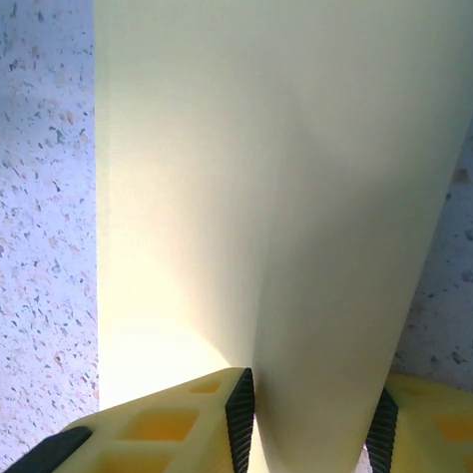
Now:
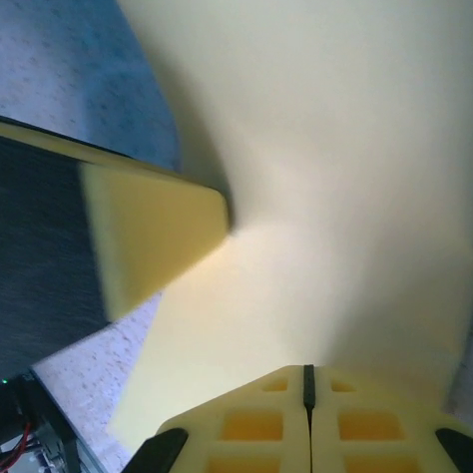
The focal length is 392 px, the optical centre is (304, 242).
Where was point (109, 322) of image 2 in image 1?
moved
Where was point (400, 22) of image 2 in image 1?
[320, 216]
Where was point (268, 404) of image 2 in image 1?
on the gripper
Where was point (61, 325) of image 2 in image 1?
moved
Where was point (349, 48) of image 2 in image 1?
[275, 225]
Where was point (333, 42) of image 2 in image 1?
[260, 217]
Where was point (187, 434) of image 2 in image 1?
on the gripper
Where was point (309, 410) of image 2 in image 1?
on the gripper
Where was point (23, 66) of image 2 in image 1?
out of view
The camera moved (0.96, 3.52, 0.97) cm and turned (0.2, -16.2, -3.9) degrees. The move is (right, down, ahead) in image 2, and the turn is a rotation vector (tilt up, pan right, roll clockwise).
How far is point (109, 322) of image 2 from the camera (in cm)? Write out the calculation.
Same point in image 1: it moved, so can't triangulate
Depth by eye ~ 8.4 cm
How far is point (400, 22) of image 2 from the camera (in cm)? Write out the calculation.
Same point in image 1: (320, 216)
Lens distortion: small
With the camera's turn undone = (320, 216) rotated by (-0.2, 16.2, 3.9) degrees = (437, 221)
Disparity in y = 221 - 22 = 199 px
Pixels from centre = 221 - 242 = -21 px
Depth = (focal length * move down - pixels from centre * move ahead) / disparity = (392 * 3.52 - (-21) * 0.97) / 199 = (1379.84 - (-20.37)) / 199 = 1400.21 / 199 = 7.0 cm
